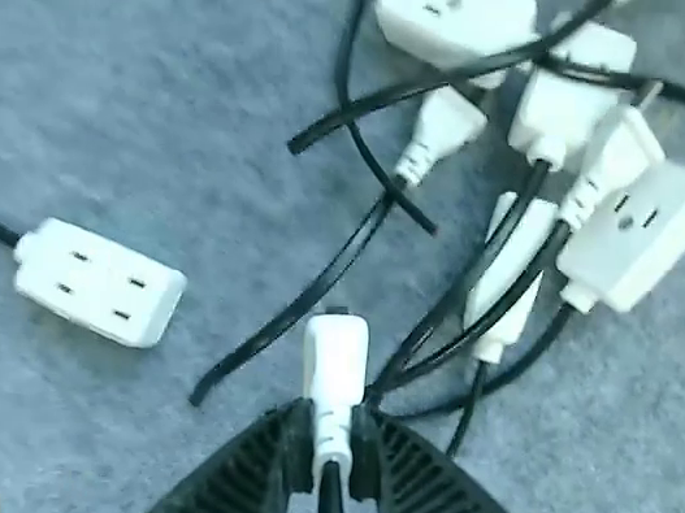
how far away is the lone socket block from the camera in this shot
Answer:
20.2 cm
What is the real-world size of the lone socket block at its longest?
Answer:
5.8 cm
Find the true width of the lone socket block.
Answer:
3.1 cm
